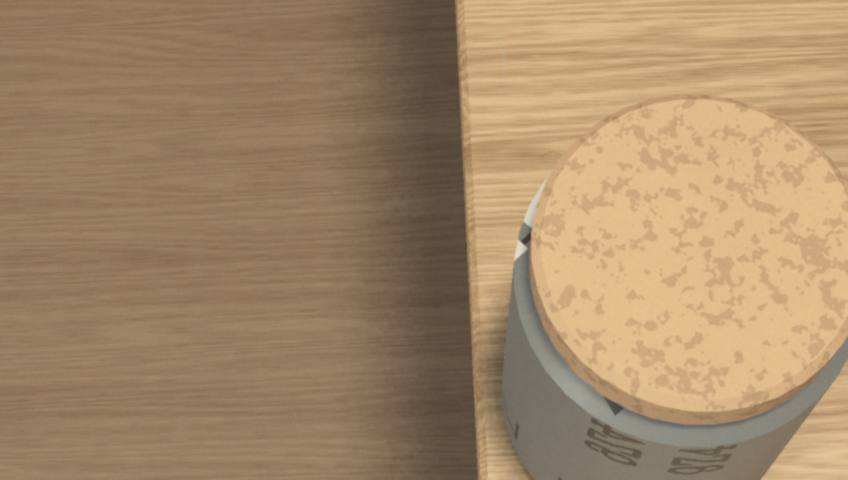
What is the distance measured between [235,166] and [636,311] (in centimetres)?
86.6

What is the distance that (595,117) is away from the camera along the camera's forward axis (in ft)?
1.734

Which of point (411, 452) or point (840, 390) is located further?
point (411, 452)

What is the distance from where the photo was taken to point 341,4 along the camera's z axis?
126.6 centimetres

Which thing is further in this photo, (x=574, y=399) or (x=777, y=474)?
(x=777, y=474)

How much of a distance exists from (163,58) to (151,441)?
0.265m

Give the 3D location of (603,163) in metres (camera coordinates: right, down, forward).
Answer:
(0.038, -0.016, 0.391)

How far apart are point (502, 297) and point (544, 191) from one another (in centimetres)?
12.3

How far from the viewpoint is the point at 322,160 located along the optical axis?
1.228 meters

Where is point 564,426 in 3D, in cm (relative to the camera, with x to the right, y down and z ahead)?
(3.2, 4.2, 41.7)

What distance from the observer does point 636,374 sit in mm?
375

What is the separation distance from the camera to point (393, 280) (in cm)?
119.9

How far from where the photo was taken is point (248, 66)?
1.252 meters

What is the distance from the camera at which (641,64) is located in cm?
53.4

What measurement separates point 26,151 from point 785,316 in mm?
921

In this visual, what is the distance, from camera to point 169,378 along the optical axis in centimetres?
117.9

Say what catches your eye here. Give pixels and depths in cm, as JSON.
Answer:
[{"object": "jar", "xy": [676, 296], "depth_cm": 38.1}]

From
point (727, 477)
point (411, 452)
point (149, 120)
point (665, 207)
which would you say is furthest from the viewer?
point (149, 120)
